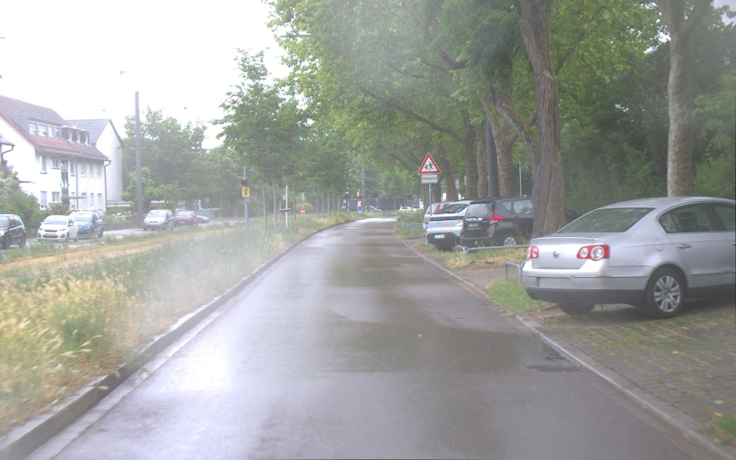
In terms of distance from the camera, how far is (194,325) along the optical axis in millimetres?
15858

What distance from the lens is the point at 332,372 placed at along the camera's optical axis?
1218 cm

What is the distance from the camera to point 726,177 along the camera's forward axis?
3238 centimetres

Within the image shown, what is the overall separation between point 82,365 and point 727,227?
9.08 meters

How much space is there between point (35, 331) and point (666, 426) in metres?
4.99

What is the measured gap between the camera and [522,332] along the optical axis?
16025mm

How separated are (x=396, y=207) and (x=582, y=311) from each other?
30.1 metres

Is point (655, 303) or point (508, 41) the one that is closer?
point (655, 303)

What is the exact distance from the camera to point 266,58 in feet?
158

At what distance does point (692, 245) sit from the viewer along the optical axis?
16.2 m

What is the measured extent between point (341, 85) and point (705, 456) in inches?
1928

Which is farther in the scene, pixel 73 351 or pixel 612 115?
pixel 612 115

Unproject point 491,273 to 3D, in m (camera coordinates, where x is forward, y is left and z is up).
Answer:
(27.52, -2.64, -1.01)

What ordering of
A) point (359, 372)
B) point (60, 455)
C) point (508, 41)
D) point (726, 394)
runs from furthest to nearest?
1. point (508, 41)
2. point (359, 372)
3. point (726, 394)
4. point (60, 455)

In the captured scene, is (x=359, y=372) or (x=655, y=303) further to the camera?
(x=655, y=303)

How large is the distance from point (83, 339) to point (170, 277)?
397 inches

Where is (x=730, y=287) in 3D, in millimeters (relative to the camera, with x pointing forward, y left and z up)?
(16526, -4597, -779)

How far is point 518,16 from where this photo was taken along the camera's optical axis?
34402mm

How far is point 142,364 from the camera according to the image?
11.6 metres

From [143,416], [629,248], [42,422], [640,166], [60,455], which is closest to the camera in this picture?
[60,455]

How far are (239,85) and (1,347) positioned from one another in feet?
129

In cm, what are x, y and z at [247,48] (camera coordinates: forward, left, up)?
(4778, 431, 640)

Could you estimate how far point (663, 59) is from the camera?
149 feet
